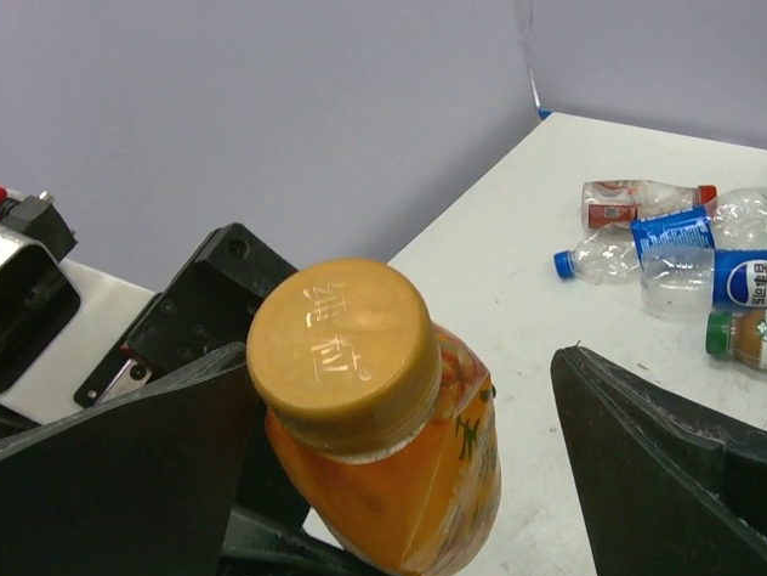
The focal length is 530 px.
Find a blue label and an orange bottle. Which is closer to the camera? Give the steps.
Blue label: pixel (757, 276), depth ≈ 48.3 cm
Orange bottle: pixel (375, 388), depth ≈ 9.6 cm
Depths: 9.6 < 48.3
Answer: orange bottle
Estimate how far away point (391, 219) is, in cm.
81.1
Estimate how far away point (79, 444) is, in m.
0.076
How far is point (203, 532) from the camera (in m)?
0.110
